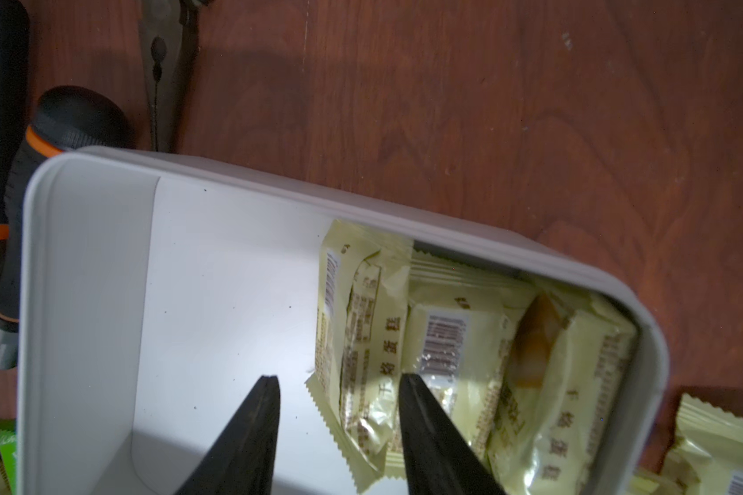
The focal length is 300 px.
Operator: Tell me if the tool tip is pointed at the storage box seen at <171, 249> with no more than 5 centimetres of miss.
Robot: No
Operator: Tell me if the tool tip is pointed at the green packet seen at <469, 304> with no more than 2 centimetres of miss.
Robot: No
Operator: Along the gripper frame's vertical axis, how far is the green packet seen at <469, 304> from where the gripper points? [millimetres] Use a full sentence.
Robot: The gripper's vertical error to the green packet seen at <469, 304>, expressed in its own frame, is 20 millimetres up.
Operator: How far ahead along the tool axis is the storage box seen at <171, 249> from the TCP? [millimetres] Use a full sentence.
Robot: Along the gripper's pointing direction, the storage box seen at <171, 249> lies ahead of the fingertips by 66 millimetres.
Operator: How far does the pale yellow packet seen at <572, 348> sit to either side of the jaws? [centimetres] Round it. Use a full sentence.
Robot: The left-right offset of the pale yellow packet seen at <572, 348> with respect to the end effector is 6 centimetres right.
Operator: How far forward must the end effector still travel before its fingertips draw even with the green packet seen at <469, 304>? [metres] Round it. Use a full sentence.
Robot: Along the tool axis, the green packet seen at <469, 304> sits beyond the tool tip by 0.02 metres.
